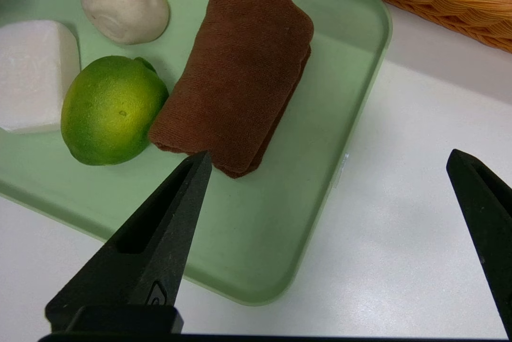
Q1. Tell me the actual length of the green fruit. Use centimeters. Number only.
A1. 8.1

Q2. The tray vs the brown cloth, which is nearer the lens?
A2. brown cloth

